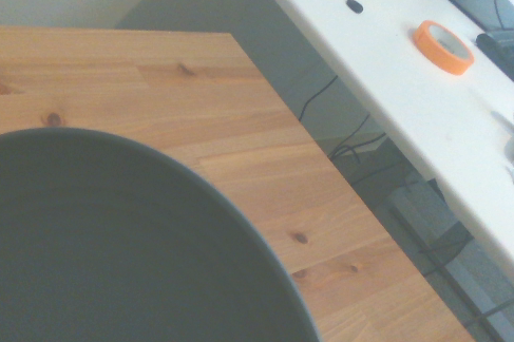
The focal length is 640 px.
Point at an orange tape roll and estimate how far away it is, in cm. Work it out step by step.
Pixel: (440, 45)
Opposite edges: (420, 25), (464, 70)
Span in pixels = sqrt((464 - 420)^2 + (70 - 25)^2) = 63 px
True span: about 10.6 cm
Distance = focal length * true span / span in pixels = 640 * 10.6 / 63 = 107.7 cm
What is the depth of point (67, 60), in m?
0.604
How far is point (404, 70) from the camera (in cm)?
97.8
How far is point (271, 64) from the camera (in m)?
1.568
